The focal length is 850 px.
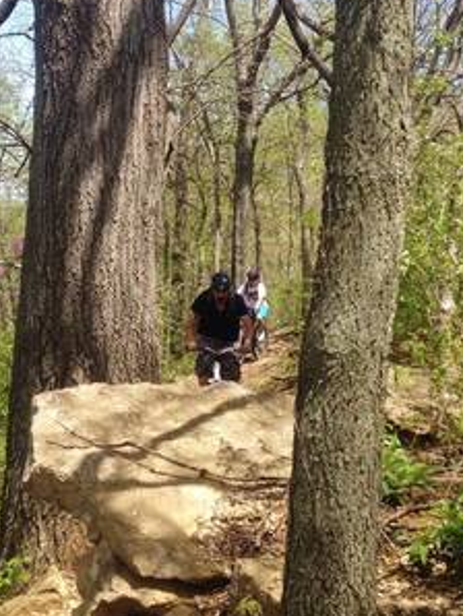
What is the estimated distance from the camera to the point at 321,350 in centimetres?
233

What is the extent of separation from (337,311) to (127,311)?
2.55 meters

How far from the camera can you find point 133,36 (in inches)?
183

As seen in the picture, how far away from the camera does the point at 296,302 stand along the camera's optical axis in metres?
11.1

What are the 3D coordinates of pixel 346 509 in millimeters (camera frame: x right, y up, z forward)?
(296, -524, 2287)

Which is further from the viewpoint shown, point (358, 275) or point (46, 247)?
point (46, 247)

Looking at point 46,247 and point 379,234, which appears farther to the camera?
point 46,247

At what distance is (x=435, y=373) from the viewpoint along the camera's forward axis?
4131mm

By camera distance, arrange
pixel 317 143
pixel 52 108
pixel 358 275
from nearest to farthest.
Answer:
pixel 358 275, pixel 52 108, pixel 317 143

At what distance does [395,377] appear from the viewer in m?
4.95

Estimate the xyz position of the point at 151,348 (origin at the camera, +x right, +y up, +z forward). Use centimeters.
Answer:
(-46, -23, 486)

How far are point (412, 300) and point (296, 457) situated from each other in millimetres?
4524

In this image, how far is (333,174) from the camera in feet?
7.78

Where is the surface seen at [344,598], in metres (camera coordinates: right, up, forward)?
(0.29, -0.75, 2.27)

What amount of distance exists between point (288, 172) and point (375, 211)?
22.8 metres

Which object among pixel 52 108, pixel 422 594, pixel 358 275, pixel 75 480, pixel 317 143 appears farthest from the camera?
pixel 317 143

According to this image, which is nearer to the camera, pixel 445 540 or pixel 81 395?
pixel 445 540

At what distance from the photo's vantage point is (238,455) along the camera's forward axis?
12.3 ft

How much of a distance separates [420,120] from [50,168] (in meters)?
4.18

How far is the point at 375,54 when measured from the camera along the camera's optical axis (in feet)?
7.68

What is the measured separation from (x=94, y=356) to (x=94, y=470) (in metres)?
1.18

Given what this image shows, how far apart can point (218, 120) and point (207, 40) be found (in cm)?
170

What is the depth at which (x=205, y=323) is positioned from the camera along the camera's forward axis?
805 cm
